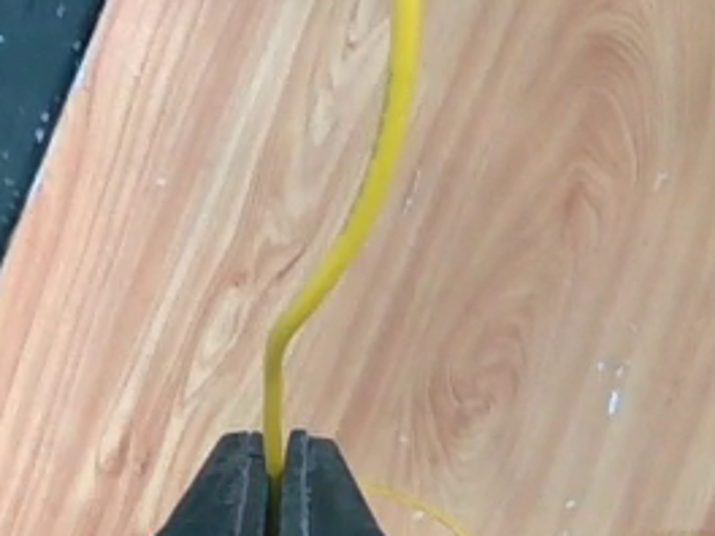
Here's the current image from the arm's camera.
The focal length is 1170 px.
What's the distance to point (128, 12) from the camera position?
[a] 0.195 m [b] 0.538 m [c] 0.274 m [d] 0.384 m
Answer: d
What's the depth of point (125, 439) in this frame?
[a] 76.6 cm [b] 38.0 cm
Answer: b
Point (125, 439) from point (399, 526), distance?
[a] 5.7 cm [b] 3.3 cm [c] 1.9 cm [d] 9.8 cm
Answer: d
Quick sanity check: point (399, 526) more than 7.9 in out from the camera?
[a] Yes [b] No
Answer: a
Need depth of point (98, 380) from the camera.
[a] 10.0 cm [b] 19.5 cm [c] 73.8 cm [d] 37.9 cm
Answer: d
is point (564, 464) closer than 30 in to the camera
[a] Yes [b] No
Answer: a
